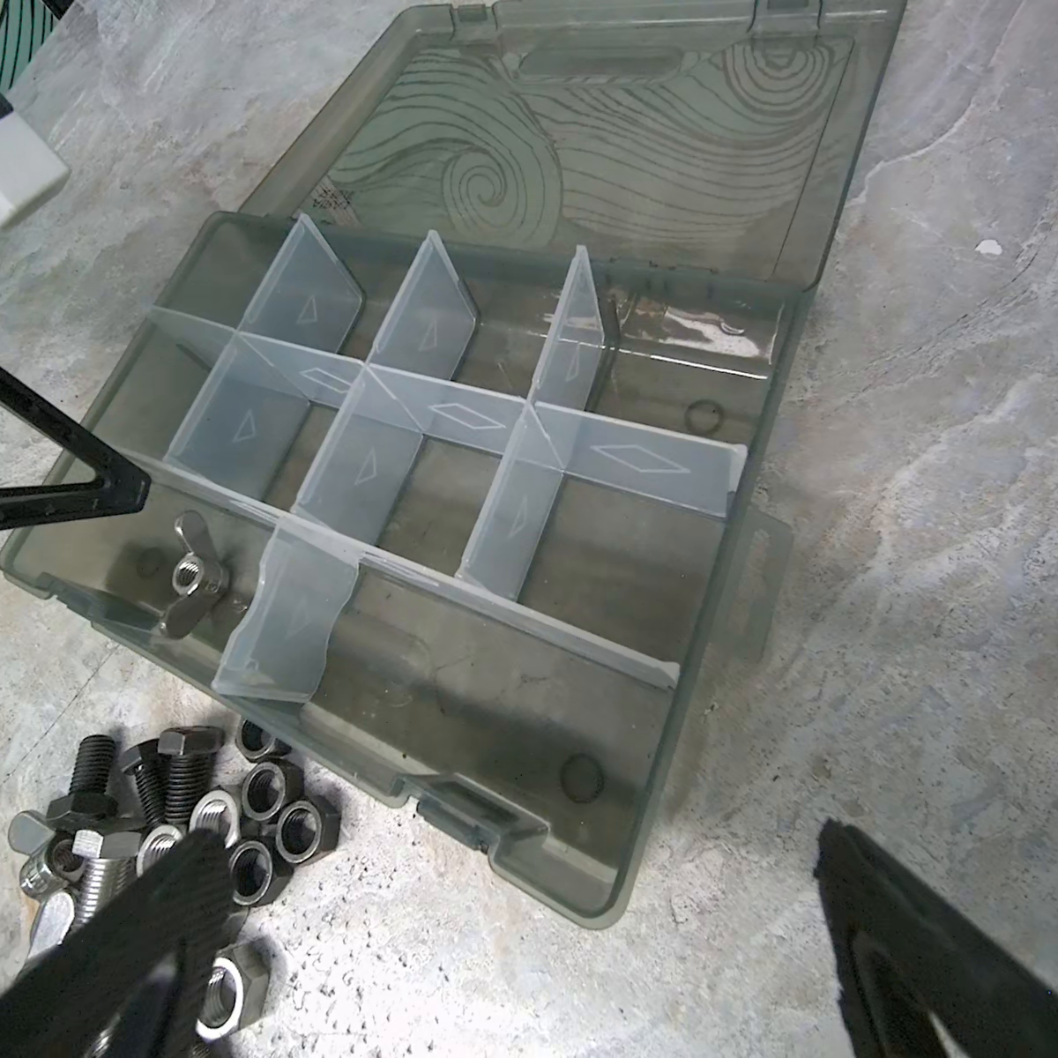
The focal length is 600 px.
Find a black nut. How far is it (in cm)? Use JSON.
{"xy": [309, 821], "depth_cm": 23.4}
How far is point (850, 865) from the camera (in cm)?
8.0
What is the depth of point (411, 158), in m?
0.359
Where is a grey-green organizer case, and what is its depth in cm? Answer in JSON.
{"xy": [485, 677], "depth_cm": 23.4}
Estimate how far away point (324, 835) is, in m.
0.223
